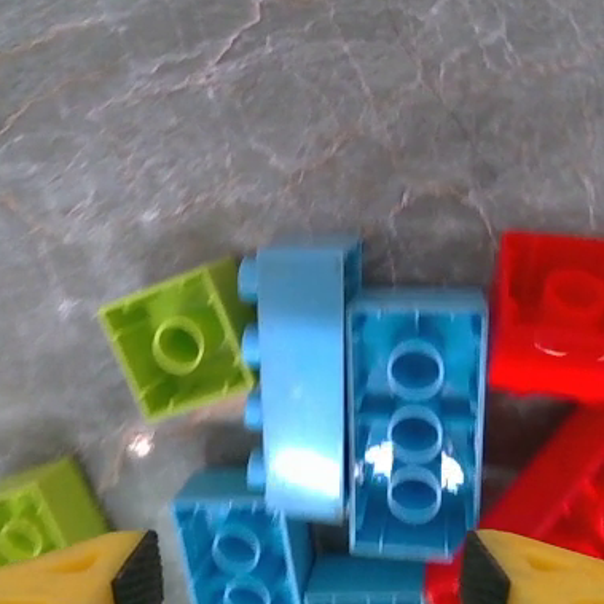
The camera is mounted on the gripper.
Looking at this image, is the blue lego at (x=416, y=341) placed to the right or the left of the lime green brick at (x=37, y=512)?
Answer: Right.
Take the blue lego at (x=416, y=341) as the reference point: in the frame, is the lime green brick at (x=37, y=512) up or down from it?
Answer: Down.
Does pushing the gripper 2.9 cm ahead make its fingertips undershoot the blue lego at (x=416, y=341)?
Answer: Yes.
